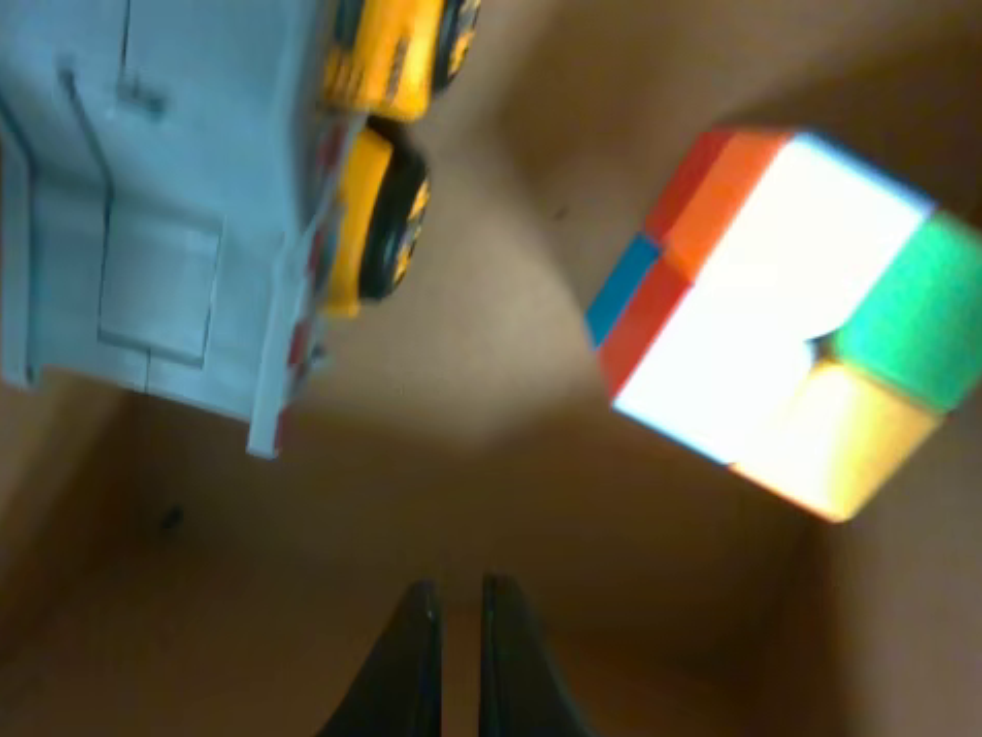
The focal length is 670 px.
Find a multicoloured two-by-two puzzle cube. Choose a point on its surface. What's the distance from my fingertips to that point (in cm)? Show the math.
Where the fingertips would meet: pixel (440, 615), depth ≈ 9.5 cm
Multicoloured two-by-two puzzle cube: pixel (811, 310), depth ≈ 10.6 cm
Ahead = object depth - fingertip depth = 10.6 - 9.5 = 1.1 cm
Right of the fingertips ≈ 5.9 cm
Down from the fingertips ≈ -4.4 cm
Total distance = sqrt(ahead^2 + right^2 + down^2) = sqrt(1.1^2 + 5.9^2 + (-4.4)^2) = 7.4 cm
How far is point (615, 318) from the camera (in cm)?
13.7
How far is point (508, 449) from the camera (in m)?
0.177
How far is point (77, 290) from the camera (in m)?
0.099
